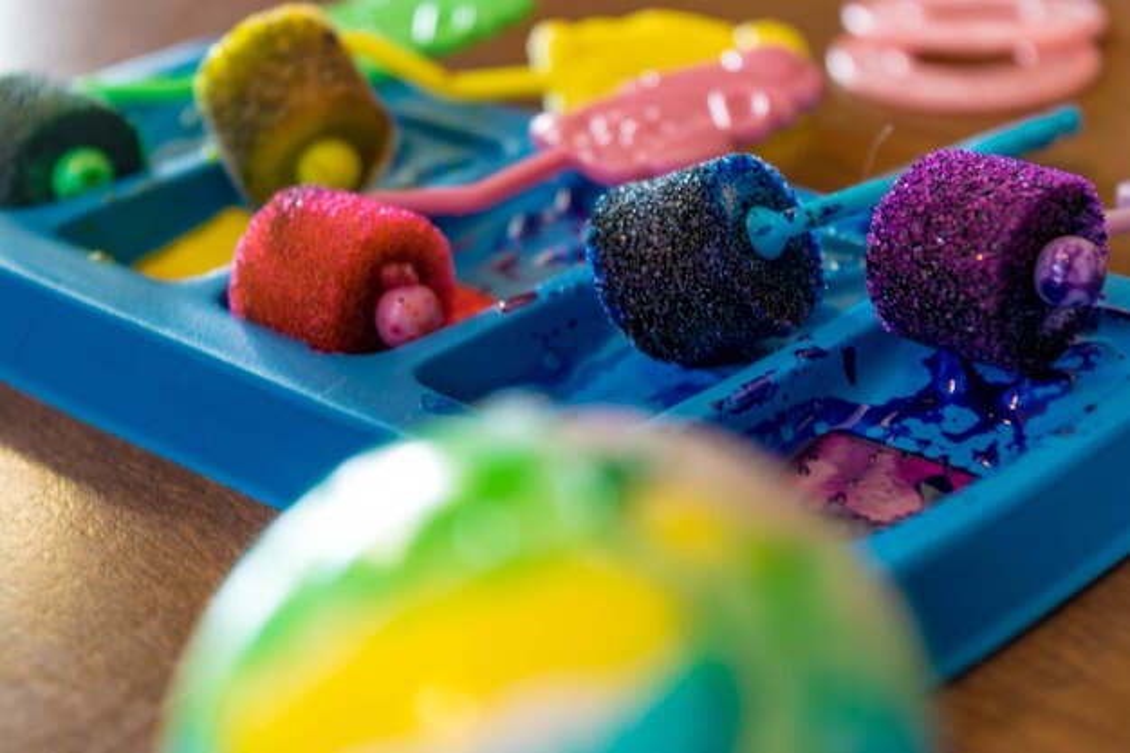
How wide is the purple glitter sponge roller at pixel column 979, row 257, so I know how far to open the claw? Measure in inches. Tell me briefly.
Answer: Something like 1.1 inches.
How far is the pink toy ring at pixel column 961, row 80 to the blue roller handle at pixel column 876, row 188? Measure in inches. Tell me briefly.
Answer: The distance is about 5.6 inches.
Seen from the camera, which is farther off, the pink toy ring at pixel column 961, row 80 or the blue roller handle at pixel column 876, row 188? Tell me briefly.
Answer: It would be the pink toy ring.
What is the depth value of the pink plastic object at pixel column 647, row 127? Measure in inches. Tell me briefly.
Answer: Roughly 19.5 inches from the viewpoint.
